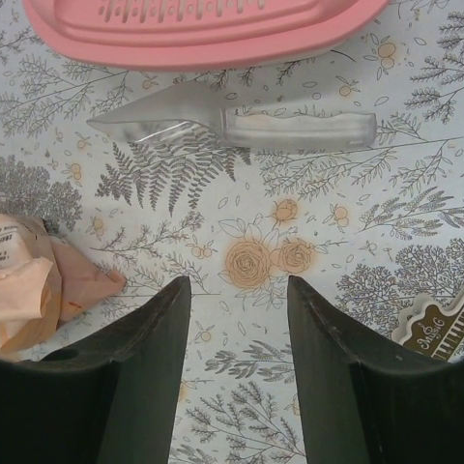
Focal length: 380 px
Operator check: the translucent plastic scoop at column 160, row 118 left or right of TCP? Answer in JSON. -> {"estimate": "left"}
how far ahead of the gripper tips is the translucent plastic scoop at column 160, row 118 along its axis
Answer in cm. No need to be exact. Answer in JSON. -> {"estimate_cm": 16}
